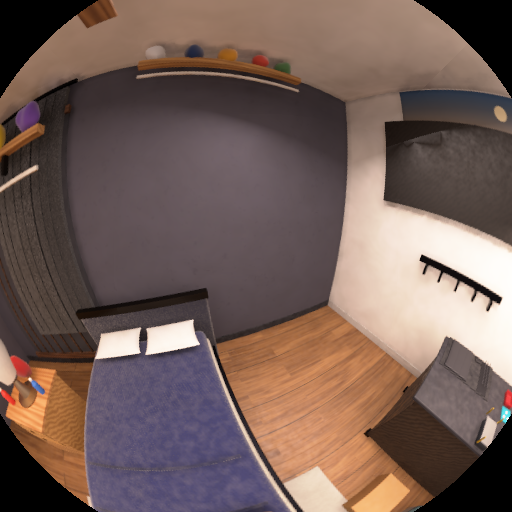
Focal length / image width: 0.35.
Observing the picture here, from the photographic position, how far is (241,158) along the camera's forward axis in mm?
1256

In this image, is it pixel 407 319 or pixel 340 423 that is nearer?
pixel 340 423

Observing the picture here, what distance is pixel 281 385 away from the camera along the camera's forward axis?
4.393ft

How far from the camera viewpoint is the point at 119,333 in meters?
0.956

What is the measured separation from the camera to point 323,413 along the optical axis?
40.33 inches

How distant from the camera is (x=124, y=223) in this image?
106.3 centimetres

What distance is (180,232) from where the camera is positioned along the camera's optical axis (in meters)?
1.277

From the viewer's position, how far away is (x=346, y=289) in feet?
6.792

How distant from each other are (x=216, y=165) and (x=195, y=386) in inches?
57.47

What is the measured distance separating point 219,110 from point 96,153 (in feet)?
3.161

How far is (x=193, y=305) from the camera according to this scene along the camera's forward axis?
1249mm

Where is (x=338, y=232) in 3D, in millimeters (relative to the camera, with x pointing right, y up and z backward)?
(979, 279, -1987)

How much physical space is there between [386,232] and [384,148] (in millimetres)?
838

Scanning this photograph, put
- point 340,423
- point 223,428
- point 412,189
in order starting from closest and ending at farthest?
point 223,428 < point 340,423 < point 412,189

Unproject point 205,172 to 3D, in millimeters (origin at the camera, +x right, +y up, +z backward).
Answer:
(-368, 609, -1192)

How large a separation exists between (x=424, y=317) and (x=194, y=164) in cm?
235.8

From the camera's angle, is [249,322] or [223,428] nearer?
[223,428]

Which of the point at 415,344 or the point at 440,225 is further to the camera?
the point at 415,344

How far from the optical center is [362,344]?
1675 mm

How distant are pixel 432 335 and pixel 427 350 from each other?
7.10 inches

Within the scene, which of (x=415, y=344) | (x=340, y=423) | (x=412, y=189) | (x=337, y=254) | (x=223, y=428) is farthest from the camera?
(x=337, y=254)

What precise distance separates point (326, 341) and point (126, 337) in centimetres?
194.6

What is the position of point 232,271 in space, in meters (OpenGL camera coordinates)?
(-0.207, -0.137, -1.585)
